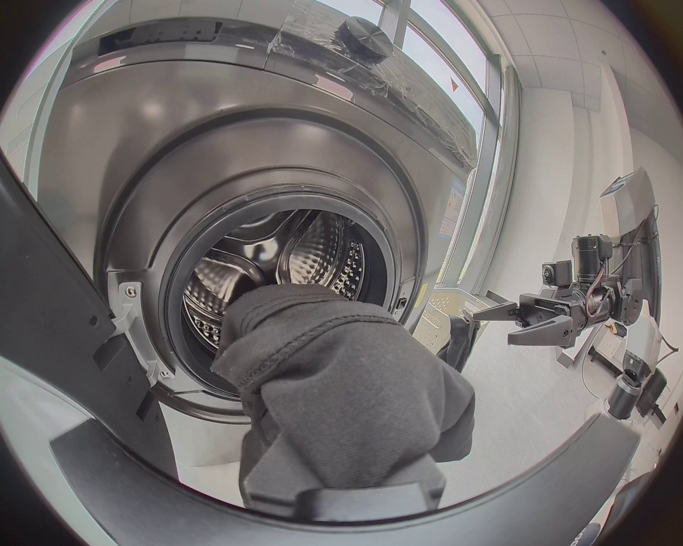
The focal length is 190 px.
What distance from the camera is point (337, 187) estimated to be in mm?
181

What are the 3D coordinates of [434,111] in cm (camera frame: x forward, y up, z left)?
(18.0, 21.4, -12.5)

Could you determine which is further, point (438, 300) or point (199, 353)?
point (438, 300)

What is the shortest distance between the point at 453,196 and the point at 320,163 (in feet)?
0.83

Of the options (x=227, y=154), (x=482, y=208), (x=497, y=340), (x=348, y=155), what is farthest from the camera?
(x=482, y=208)

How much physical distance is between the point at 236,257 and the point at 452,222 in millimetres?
477

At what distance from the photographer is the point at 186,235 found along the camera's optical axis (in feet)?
0.41

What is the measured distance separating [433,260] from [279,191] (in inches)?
11.57

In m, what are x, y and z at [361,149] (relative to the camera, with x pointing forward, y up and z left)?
(0.170, 0.129, -0.021)

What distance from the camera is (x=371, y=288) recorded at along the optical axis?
1.030 ft

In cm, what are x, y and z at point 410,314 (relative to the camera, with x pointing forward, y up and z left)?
(36.2, -8.5, -14.2)

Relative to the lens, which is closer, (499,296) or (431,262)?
(431,262)

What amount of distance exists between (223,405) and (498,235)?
2416 millimetres

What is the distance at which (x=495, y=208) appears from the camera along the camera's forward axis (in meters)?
1.52

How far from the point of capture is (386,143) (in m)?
0.18

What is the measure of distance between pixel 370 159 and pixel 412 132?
0.07 metres

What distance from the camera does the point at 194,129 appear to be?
0.09 m

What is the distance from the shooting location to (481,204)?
5.010 ft

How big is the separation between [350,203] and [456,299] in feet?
3.04

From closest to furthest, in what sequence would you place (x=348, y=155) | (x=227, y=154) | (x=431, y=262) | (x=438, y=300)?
(x=227, y=154), (x=348, y=155), (x=431, y=262), (x=438, y=300)

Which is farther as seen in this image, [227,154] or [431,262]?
[431,262]

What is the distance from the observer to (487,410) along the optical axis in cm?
54.9

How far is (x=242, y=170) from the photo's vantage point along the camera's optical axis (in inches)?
5.09
